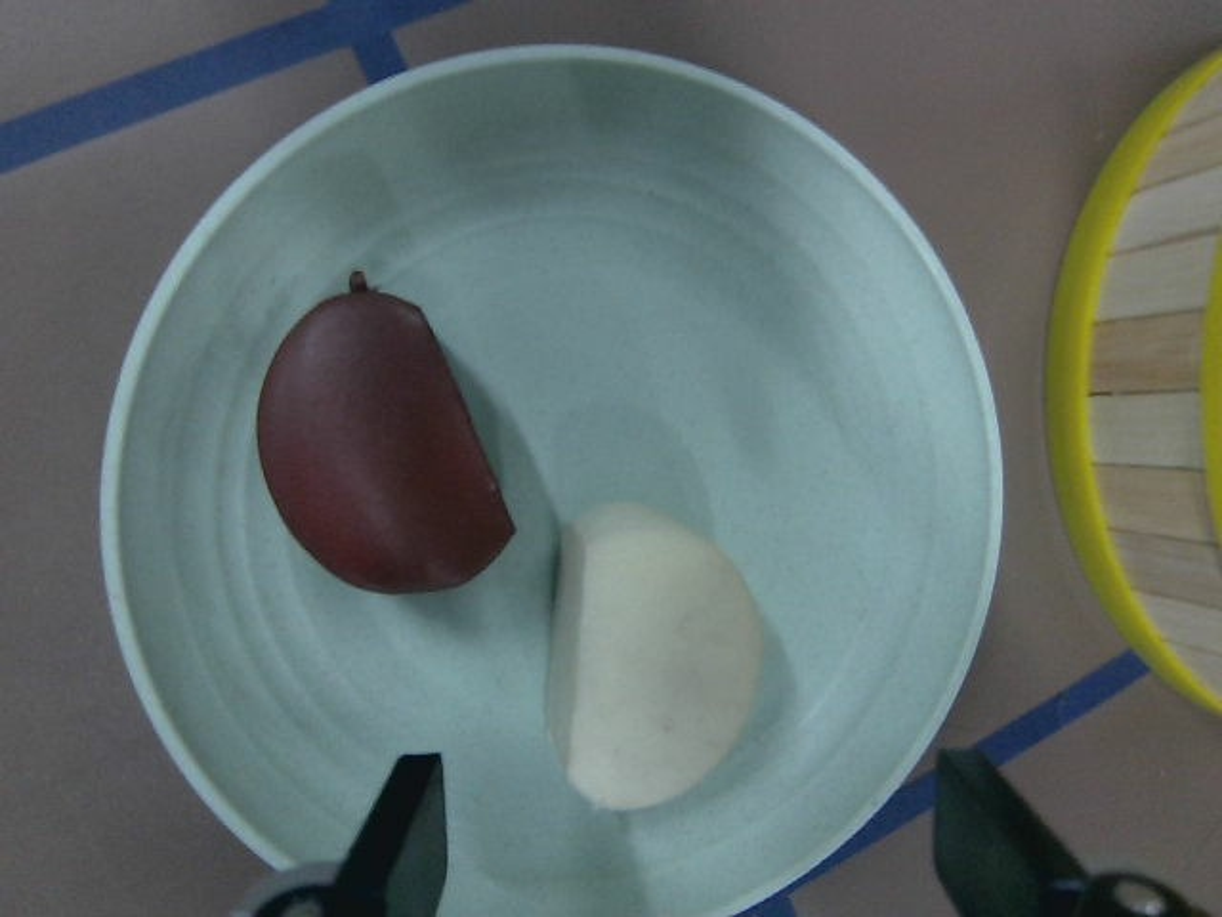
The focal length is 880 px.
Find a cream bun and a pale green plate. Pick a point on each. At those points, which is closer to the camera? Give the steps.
Cream bun: at (652, 660), depth ≈ 18.3 cm
Pale green plate: at (764, 289), depth ≈ 21.8 cm
Compare the depths: 18.3 < 21.8
Closer to the camera: cream bun
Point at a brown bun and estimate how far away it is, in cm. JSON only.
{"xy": [373, 459], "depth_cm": 16.5}
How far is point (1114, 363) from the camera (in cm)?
21.4
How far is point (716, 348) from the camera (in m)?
0.219
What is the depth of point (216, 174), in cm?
19.6
